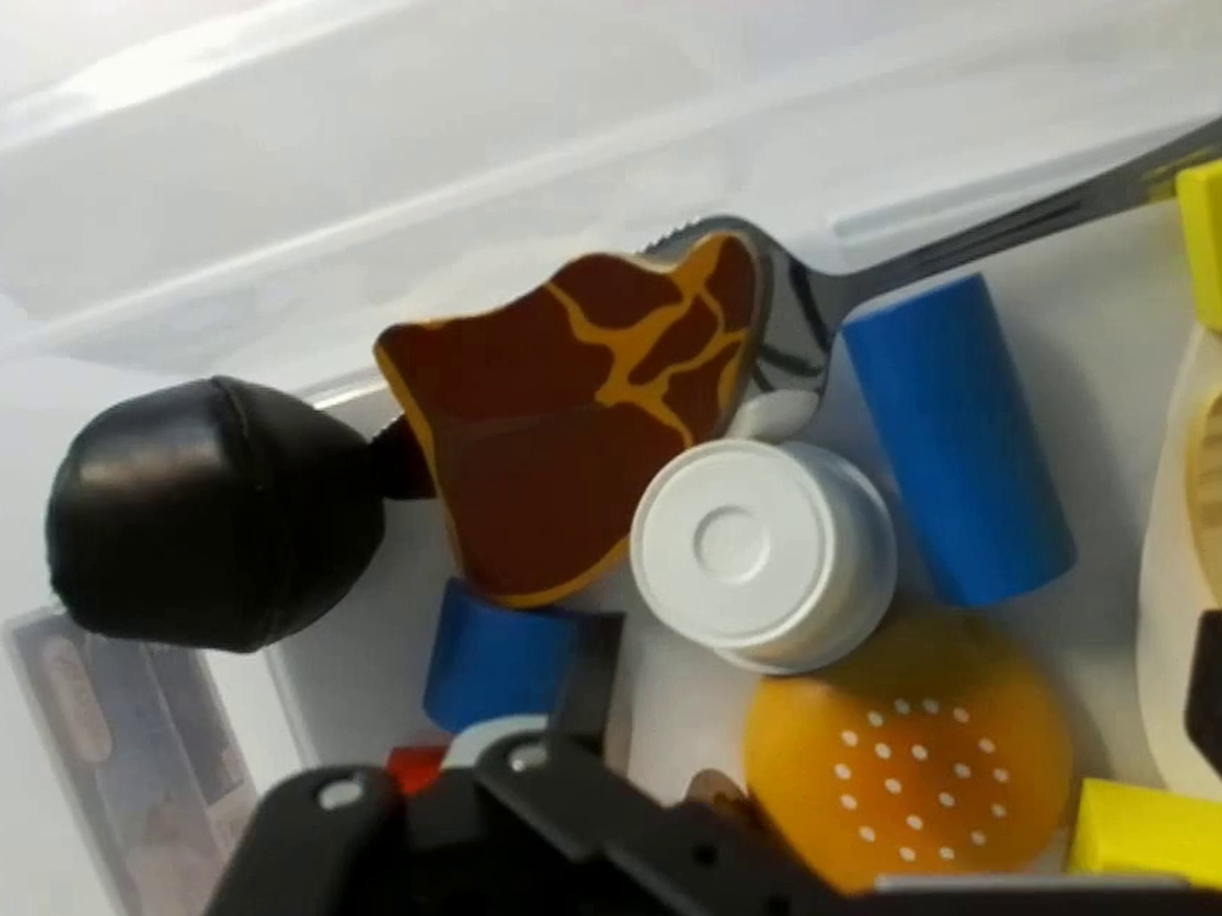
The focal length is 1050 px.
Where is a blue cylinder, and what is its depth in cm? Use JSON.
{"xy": [960, 435], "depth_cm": 19.9}
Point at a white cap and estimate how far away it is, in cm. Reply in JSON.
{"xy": [730, 546], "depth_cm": 18.6}
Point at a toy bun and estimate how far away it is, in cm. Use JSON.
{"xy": [900, 789], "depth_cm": 21.7}
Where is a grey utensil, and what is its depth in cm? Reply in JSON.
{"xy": [1086, 202], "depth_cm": 21.1}
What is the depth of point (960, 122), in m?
0.214
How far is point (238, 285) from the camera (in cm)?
24.0
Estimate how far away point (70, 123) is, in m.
0.240
